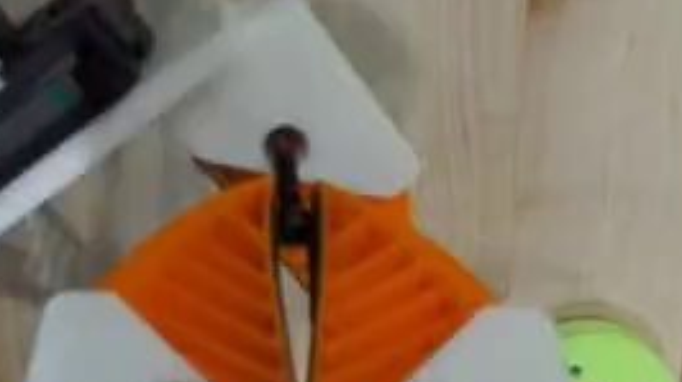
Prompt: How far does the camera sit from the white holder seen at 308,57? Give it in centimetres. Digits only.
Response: 20.4

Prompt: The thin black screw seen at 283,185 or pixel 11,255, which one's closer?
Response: thin black screw seen at 283,185

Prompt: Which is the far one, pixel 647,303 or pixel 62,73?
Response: pixel 647,303

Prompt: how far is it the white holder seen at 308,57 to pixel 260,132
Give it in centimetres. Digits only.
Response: 2.0

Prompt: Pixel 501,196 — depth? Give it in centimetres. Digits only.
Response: 42.8

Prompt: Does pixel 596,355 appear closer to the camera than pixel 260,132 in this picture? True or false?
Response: false

